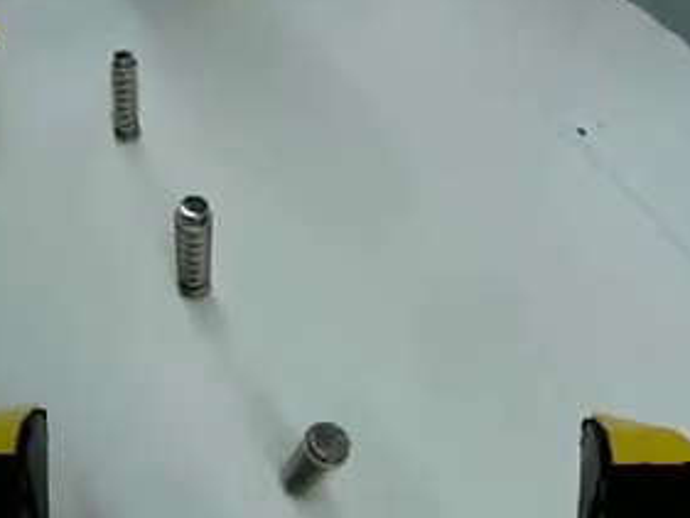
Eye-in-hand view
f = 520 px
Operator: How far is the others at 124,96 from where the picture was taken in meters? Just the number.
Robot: 0.269
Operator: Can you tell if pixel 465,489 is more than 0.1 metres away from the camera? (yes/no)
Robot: Yes.
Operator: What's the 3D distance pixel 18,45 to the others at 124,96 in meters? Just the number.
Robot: 0.167
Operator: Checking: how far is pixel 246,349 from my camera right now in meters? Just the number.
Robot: 0.231
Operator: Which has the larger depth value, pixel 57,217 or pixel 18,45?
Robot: pixel 18,45
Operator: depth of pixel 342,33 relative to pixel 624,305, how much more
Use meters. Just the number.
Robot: 0.134
